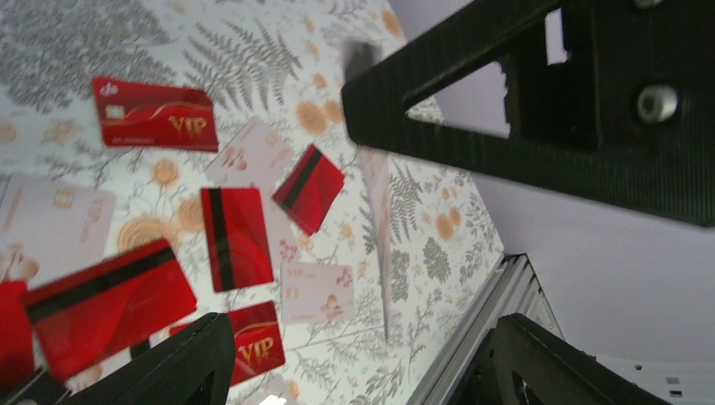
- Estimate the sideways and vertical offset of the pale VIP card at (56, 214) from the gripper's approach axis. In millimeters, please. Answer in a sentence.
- Go 192 mm to the left and 31 mm down.
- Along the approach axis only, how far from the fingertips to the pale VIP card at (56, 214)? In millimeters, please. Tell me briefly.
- Roughly 126 mm.
